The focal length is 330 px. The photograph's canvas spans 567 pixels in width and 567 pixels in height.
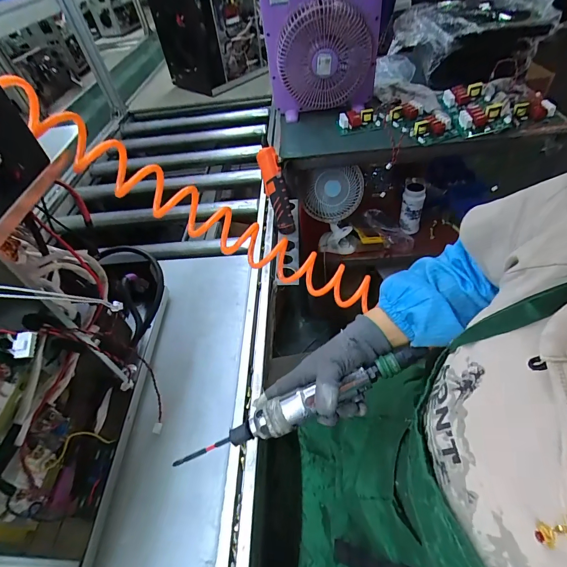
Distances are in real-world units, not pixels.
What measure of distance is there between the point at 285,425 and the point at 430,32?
1310 mm

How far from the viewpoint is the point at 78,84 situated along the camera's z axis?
4.935 ft

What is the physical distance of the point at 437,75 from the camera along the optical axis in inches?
40.69

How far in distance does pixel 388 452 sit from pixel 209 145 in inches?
41.22

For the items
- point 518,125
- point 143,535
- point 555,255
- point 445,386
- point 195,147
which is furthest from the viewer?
point 195,147

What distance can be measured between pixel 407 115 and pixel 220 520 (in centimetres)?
103.9

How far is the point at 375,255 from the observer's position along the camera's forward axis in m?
1.191

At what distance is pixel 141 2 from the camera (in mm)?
1835

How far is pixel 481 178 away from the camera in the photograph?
1.304m

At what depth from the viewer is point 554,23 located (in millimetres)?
987

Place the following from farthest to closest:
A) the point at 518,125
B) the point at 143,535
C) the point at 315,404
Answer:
the point at 518,125 → the point at 143,535 → the point at 315,404

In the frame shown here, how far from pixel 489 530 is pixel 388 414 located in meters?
0.267

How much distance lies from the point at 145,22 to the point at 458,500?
261.4cm

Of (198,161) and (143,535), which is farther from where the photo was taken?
(198,161)

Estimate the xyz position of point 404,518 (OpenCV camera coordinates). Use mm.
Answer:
(139, 270, 383)

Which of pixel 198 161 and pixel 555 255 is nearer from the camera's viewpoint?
pixel 555 255

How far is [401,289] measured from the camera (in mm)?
402

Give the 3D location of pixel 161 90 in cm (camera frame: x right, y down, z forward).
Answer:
(-45.9, -72.6, 125.9)

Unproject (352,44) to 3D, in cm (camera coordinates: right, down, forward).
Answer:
(18.8, -65.1, 90.9)

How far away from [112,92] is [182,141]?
0.374 meters

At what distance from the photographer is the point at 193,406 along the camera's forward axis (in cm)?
52.0

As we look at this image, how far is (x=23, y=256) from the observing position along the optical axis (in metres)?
0.377

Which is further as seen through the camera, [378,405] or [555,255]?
[378,405]
